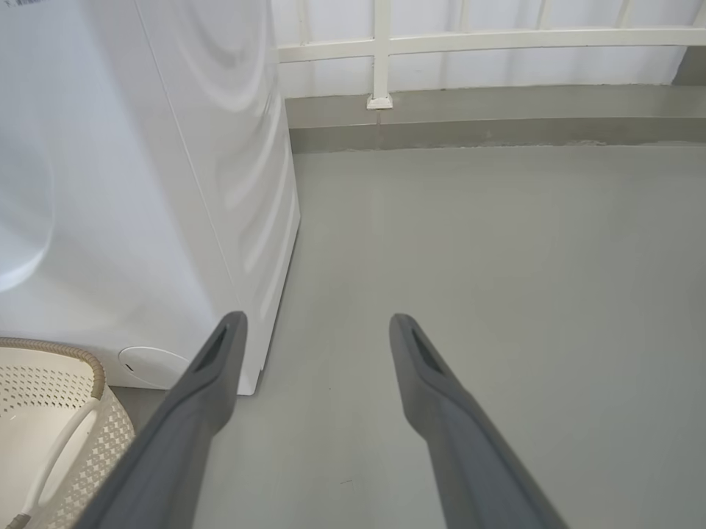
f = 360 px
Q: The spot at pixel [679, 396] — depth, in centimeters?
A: Maybe 44.0 centimeters.
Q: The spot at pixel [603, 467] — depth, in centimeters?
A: Maybe 38.7 centimeters.
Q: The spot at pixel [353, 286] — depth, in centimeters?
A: Maybe 58.4 centimeters.
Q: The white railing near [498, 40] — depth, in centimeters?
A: Maybe 79.2 centimeters.
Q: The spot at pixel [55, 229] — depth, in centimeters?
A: Maybe 25.1 centimeters.
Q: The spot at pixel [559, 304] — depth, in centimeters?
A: Maybe 54.4 centimeters.
